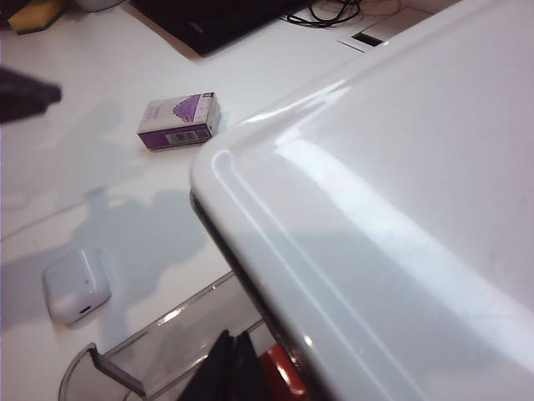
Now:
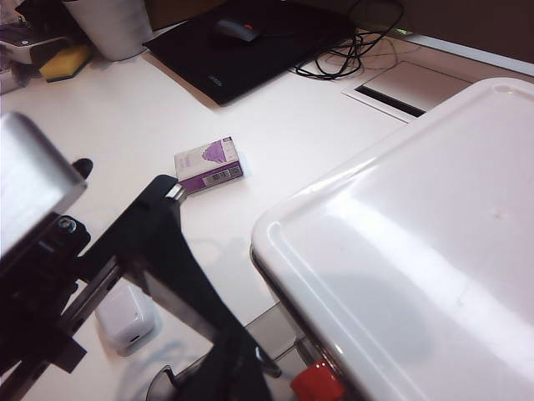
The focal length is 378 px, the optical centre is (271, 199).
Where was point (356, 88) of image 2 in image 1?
[354, 36]
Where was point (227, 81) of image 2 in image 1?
[207, 27]
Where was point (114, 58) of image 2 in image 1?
[91, 9]
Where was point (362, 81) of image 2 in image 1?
[360, 28]
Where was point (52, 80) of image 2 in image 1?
[22, 33]
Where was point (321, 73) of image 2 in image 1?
[315, 19]
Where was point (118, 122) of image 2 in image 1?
[88, 75]
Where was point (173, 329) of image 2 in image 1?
[132, 300]
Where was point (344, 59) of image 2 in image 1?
[341, 6]
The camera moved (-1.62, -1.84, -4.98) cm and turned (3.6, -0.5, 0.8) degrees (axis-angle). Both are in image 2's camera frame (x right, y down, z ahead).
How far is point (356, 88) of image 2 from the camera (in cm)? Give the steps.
In image 1: (354, 36)
Lens distortion: small
Without the rotation = (354, 36) rotated by (-3.6, 0.5, -0.8) degrees = (353, 62)
Disparity in y = 62 - 88 = -26 px
Pixels from centre = 62 - 199 = -137 px
Depth = (focal length × move down - pixels from centre × move ahead) / disparity = (378 × (-1.84) - (-137) × (-4.98)) / (-26) = (-695.52 - 682.26) / (-26) = -1377.78 / (-26) = 53.0 cm
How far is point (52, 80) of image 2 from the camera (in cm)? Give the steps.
In image 1: (22, 33)
Lens distortion: small
Without the rotation = (22, 33) rotated by (-3.6, 0.5, -0.8) degrees = (31, 65)
Disparity in x = 31 - 52 = -21 px
Pixels from centre = 31 - 271 = -240 px
Depth = (focal length × move right - pixels from centre × move ahead) / disparity = (378 × (-1.62) - (-240) × (-4.98)) / (-21) = (-612.36 - 1195.2) / (-21) = -1807.56 / (-21) = 86.1 cm
